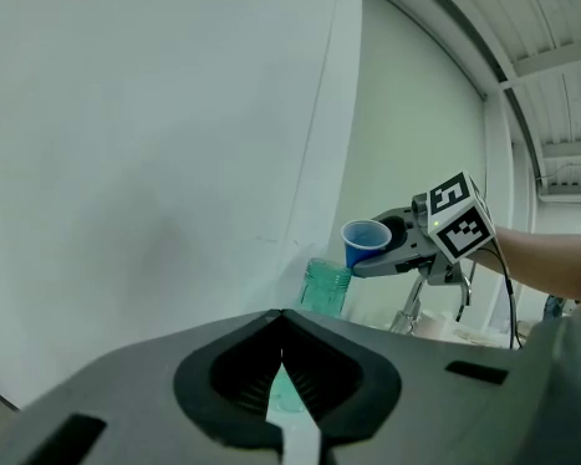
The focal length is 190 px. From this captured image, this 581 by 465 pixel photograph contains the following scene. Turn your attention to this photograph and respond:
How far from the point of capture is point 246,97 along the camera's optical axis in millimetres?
294

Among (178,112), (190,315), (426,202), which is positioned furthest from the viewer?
(190,315)

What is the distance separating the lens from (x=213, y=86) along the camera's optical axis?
0.270 metres

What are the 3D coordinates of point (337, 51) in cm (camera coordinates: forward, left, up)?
(34.0, -12.4, 44.2)

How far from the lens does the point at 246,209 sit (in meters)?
0.325

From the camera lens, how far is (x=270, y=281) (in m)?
0.358

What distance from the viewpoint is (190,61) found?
24.6 centimetres

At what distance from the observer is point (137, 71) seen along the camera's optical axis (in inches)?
8.45

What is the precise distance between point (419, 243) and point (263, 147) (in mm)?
294

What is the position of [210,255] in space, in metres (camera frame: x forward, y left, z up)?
(0.315, 0.140, -0.042)

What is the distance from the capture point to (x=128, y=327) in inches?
10.84

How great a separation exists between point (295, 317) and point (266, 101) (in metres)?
0.365

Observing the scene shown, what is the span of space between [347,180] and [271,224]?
328mm

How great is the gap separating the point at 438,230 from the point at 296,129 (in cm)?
29.3

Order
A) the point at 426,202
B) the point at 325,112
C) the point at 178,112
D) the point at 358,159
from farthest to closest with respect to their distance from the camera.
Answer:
1. the point at 358,159
2. the point at 325,112
3. the point at 178,112
4. the point at 426,202

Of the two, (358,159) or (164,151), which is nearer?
(164,151)

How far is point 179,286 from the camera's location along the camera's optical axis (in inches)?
11.90

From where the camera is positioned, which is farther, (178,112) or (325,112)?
(325,112)

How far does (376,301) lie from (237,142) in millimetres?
654

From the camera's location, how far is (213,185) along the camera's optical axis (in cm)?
30.0

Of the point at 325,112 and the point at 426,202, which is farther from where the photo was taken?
the point at 325,112

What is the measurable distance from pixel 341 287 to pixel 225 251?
20.2 cm

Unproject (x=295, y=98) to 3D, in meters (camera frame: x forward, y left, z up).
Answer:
(0.324, -0.013, 0.268)
